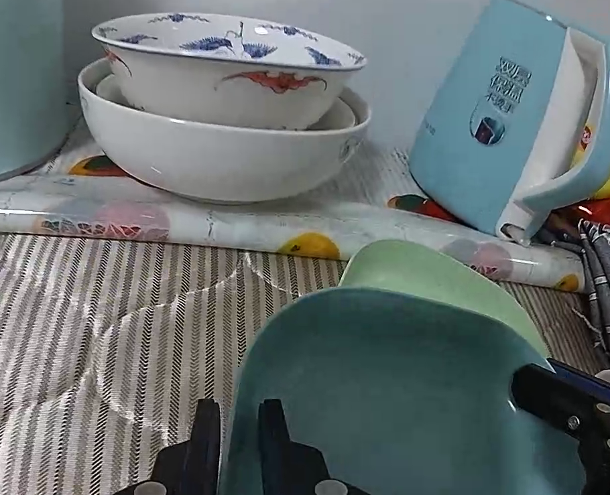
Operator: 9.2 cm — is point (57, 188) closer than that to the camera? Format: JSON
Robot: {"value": false}
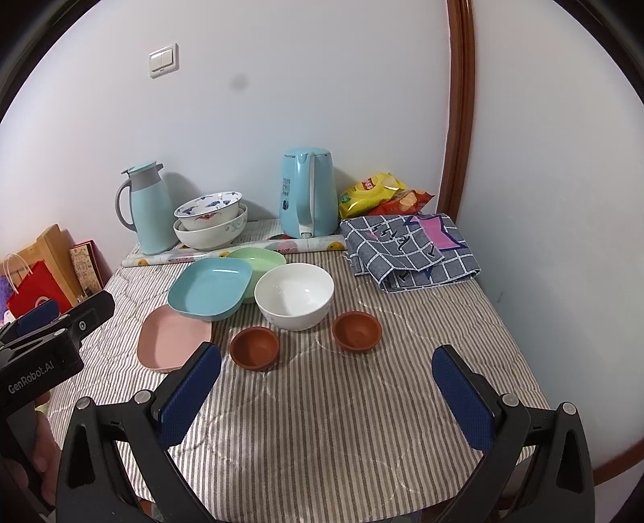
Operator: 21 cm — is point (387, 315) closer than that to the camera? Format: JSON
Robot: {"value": false}
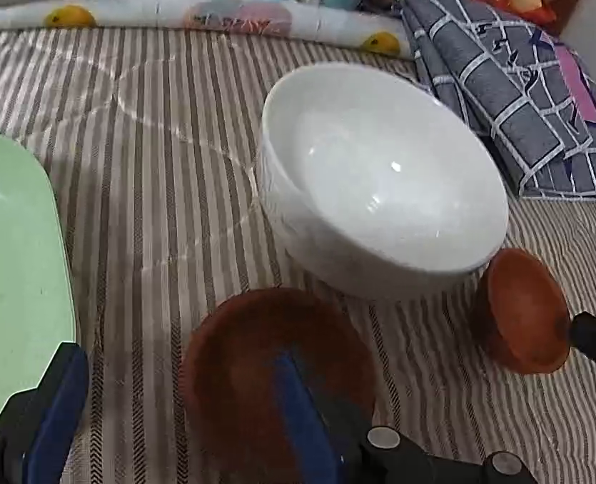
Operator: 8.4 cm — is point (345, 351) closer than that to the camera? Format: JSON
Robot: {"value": false}
